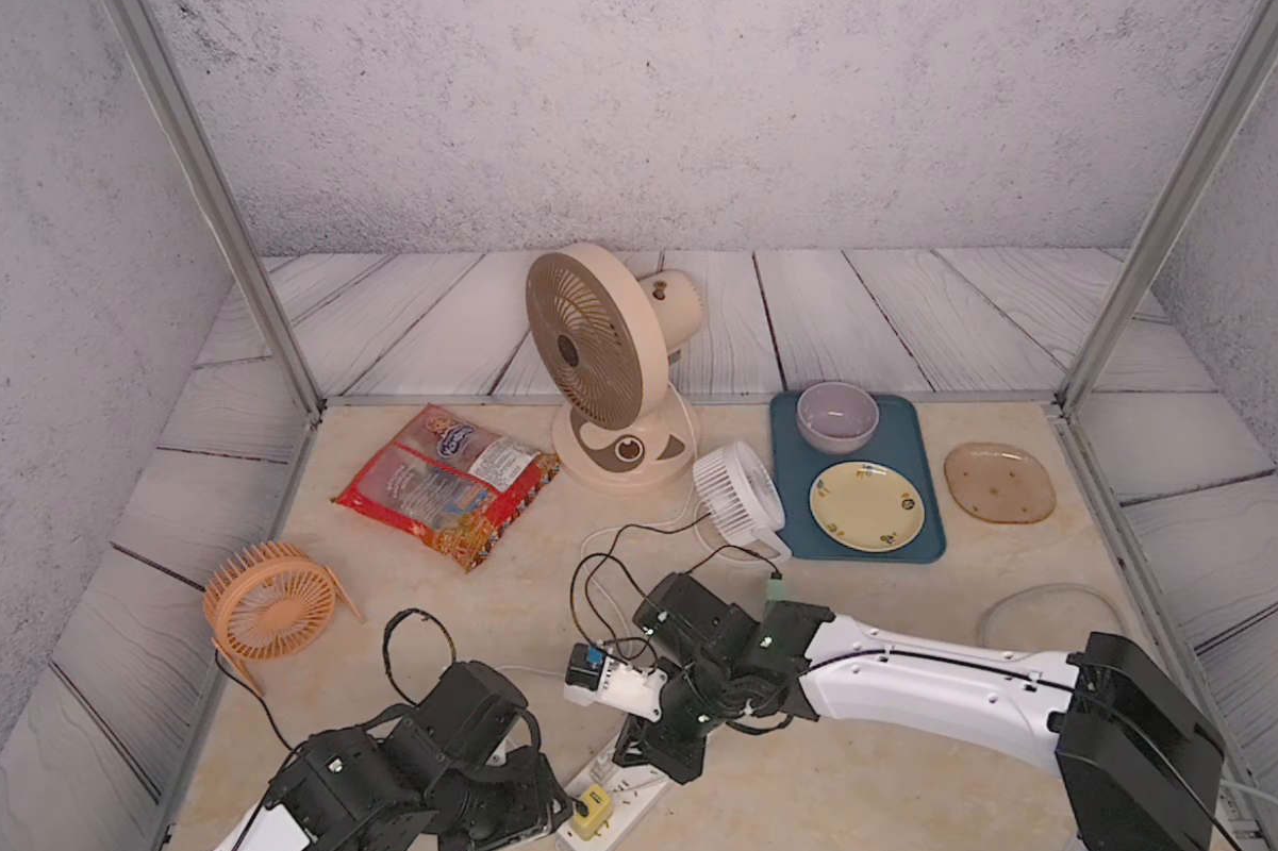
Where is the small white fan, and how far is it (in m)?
(739, 490), 0.967 m
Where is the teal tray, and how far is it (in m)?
(881, 501), 1.095 m
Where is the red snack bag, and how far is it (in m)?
(457, 486), 1.073 m
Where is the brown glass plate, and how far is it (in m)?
(996, 483), 1.129 m
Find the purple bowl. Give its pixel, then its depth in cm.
(835, 416), 116.7 cm
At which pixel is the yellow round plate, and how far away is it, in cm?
(864, 506), 109.3 cm
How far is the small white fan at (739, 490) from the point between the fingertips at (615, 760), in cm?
34.5
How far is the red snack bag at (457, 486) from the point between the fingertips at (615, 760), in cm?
44.7
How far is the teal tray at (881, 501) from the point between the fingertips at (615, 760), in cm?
52.4
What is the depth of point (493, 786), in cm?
63.4
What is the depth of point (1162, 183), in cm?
99.7
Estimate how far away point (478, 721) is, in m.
0.58
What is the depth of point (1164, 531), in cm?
107.0
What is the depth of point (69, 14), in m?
0.77
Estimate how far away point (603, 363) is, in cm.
94.6
